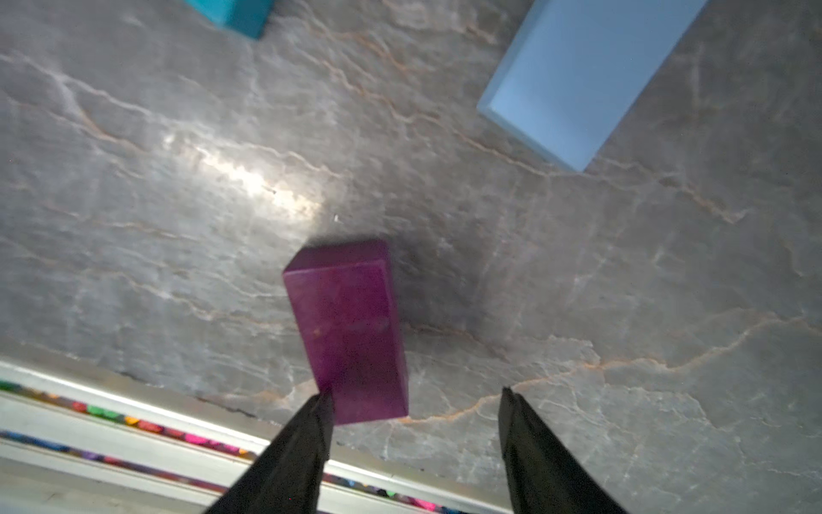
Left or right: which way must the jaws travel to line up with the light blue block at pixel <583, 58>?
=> right
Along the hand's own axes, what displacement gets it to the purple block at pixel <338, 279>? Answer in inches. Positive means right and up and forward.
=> (-0.8, 1.8, 0.2)
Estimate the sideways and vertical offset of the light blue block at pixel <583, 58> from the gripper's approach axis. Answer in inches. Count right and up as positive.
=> (1.5, 3.7)
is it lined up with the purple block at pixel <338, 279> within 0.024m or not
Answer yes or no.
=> no
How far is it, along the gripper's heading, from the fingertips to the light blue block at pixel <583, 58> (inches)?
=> 0.5
